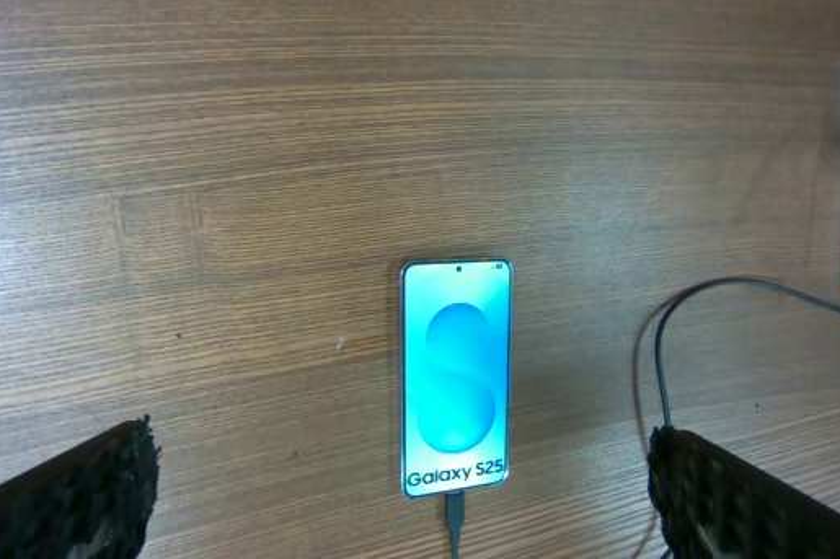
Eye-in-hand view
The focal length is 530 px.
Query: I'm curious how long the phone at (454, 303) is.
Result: 14.3 cm.
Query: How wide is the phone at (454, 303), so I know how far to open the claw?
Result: 6.7 cm.
